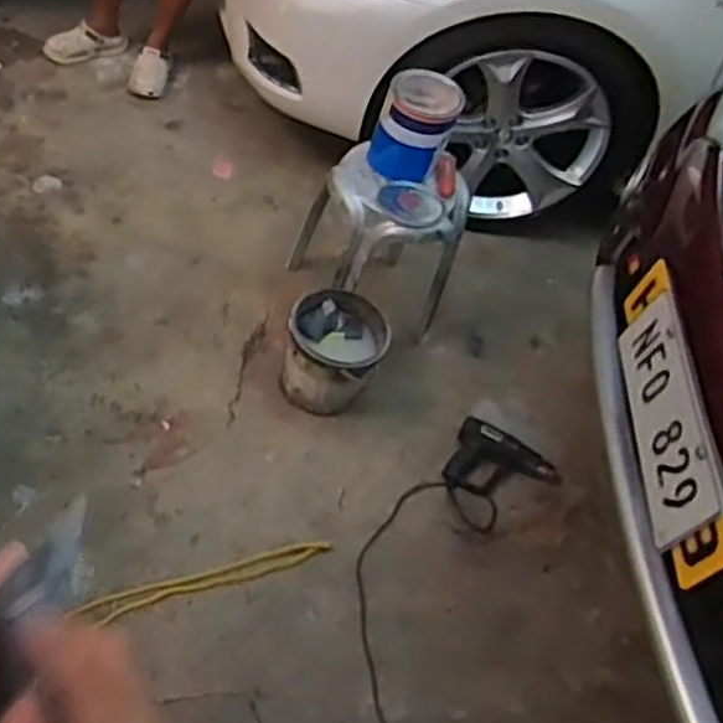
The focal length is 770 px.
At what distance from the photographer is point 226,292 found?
2175 millimetres

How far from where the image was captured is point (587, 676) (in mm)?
1801

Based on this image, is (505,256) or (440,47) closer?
(440,47)

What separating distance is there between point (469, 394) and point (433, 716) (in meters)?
0.813

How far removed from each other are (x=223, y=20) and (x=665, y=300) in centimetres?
194.2

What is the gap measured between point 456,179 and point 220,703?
128.0 cm

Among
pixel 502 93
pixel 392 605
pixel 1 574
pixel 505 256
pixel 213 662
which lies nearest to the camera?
pixel 1 574

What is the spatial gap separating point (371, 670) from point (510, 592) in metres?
0.378

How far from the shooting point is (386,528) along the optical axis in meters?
1.840

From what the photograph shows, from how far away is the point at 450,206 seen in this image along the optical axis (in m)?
1.902

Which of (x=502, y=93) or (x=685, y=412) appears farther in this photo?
(x=502, y=93)

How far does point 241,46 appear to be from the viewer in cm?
253.0

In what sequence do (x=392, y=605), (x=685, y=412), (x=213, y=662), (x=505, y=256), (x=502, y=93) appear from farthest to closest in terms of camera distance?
(x=505, y=256) > (x=502, y=93) > (x=392, y=605) > (x=213, y=662) > (x=685, y=412)

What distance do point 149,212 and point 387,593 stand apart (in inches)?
50.69

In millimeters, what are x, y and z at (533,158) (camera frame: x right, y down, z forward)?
(498, -617, 2438)

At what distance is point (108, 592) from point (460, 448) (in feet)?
3.022

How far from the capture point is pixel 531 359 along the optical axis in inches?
90.42

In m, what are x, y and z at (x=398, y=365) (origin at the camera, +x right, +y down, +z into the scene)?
(0.087, 0.006, 2.178)

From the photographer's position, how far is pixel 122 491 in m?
1.723

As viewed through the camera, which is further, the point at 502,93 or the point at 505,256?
the point at 505,256

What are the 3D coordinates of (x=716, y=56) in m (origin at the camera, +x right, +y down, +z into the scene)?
(0.871, -0.779, 2.125)

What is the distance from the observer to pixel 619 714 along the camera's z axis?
1764 millimetres

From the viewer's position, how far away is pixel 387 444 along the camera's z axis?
1969 mm
